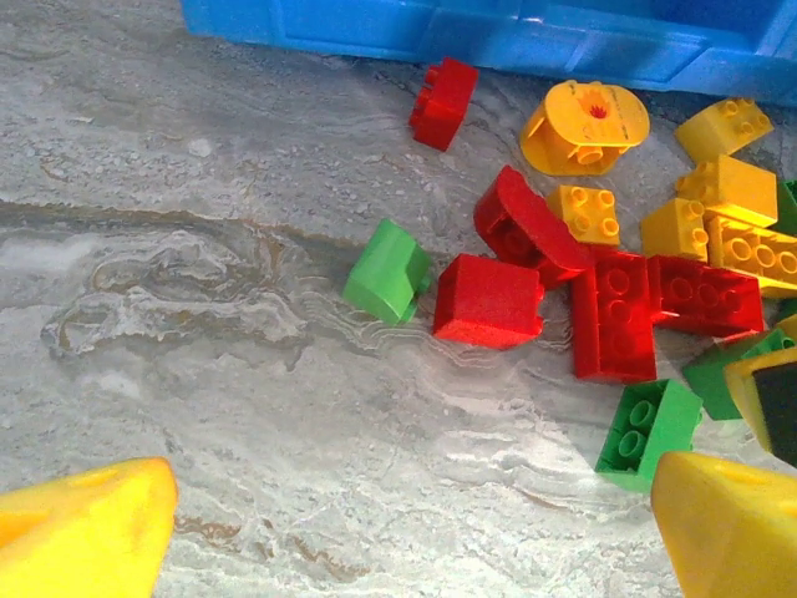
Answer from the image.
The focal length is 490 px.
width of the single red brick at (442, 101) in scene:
26mm.
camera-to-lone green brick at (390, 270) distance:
208mm.
